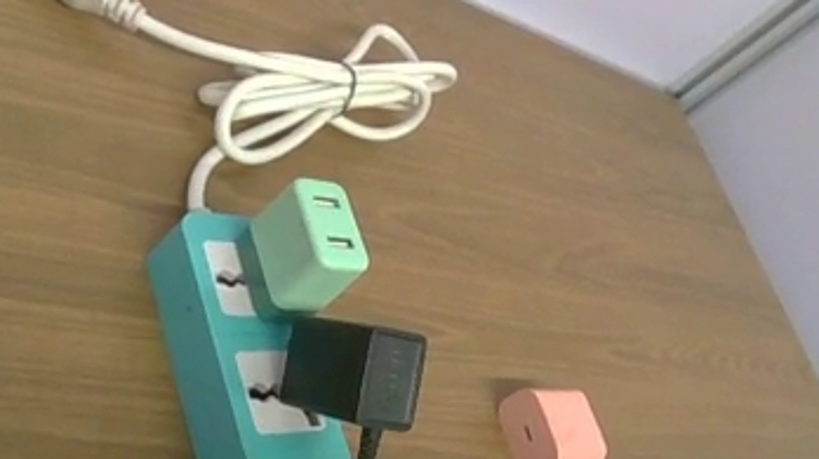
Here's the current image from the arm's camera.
Q: To get to the green adapter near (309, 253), what vertical direction in the photo does the plug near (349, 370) need to move in?
A: Up
Q: Does the green adapter stay within the width that fits between gripper fingers opened to 7.6 centimeters? Write 1 for yes and 0 for no.
A: 1
Q: Considering only width, is the plug narrow enough to pass between fingers opened to 7 centimeters? Write 1 for yes and 0 for no.
A: 1
